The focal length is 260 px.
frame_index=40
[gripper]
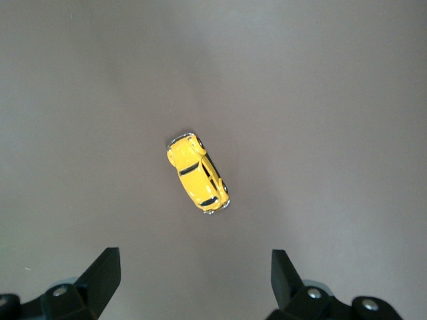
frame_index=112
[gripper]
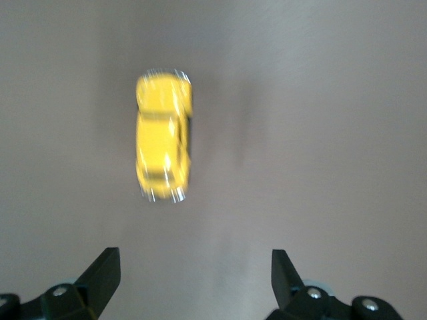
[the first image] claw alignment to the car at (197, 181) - left by 0.009 m, then up by 0.017 m
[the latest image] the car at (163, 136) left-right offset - left by 0.028 m
